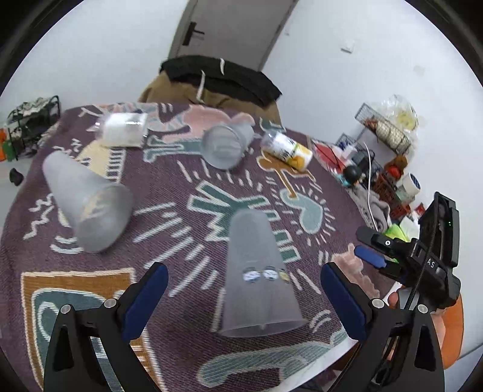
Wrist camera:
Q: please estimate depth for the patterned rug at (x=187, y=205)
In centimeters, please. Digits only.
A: 27.5
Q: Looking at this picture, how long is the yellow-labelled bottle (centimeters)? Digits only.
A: 13.0
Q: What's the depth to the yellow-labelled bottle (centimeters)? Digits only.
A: 43.1
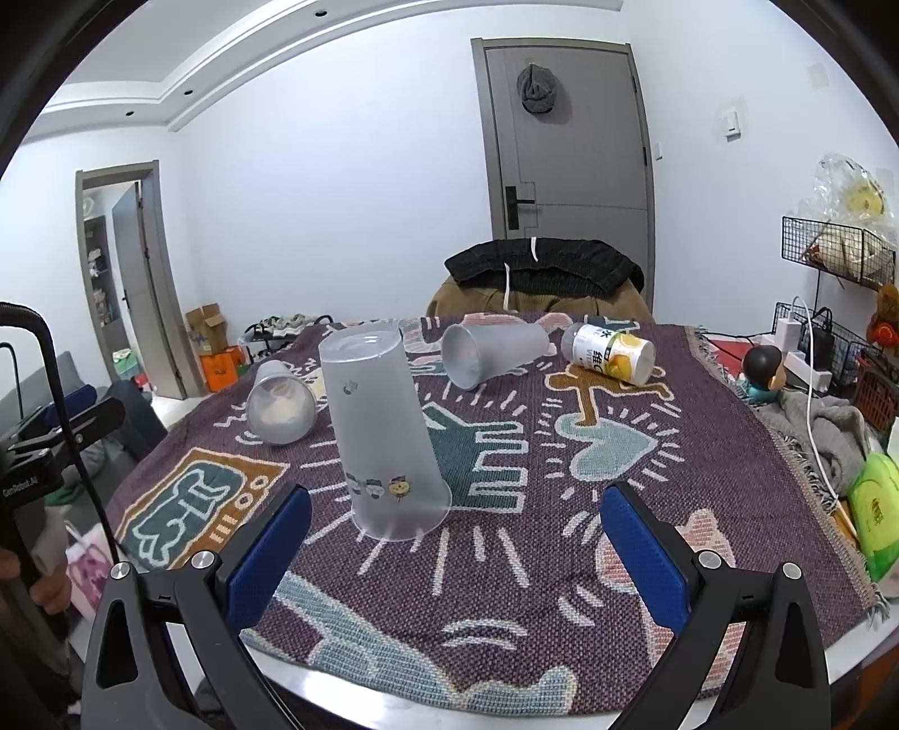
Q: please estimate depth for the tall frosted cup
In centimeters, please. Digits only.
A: 22.0
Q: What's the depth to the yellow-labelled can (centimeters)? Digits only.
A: 41.7
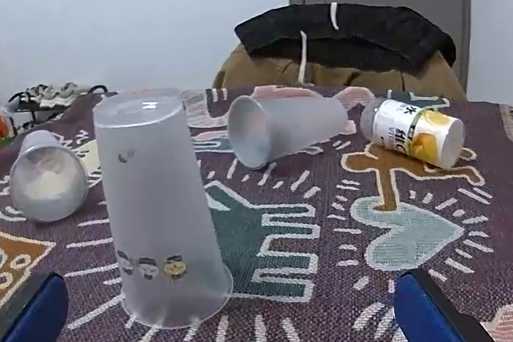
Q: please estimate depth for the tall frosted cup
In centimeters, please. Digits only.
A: 23.0
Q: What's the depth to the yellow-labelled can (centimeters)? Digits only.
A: 42.2
